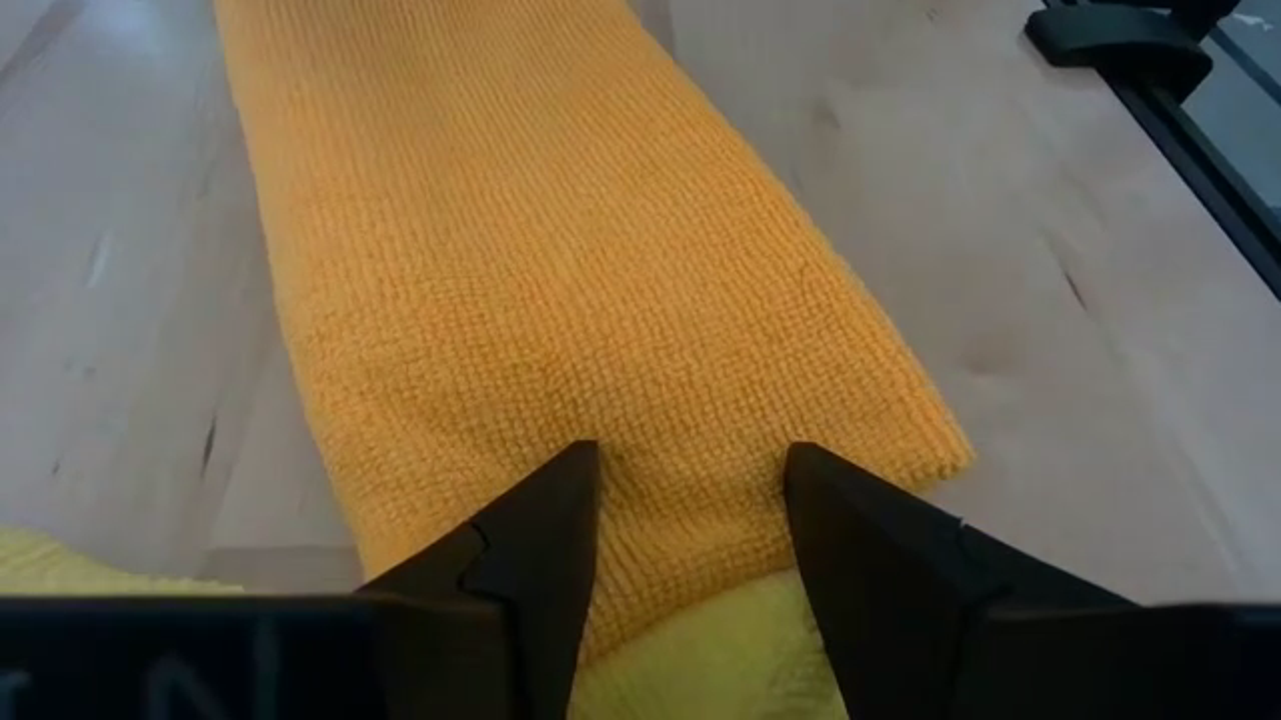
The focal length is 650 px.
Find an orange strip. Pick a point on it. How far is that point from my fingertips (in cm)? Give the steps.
Where the fingertips would meet: at (705, 478), depth ≈ 11.0 cm
Orange strip: at (681, 433), depth ≈ 11.2 cm
Ahead = object depth - fingertip depth = 11.2 - 11.0 = 0.2 cm
Right of the fingertips ≈ -0.4 cm
Down from the fingertips ≈ -0.7 cm
Straight-line distance = sqrt(ahead^2 + right^2 + down^2) = sqrt(0.2^2 + (-0.4)^2 + (-0.7)^2) = 0.8 cm
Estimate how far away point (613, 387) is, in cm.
11.6
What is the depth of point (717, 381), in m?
0.118
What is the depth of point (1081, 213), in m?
0.179
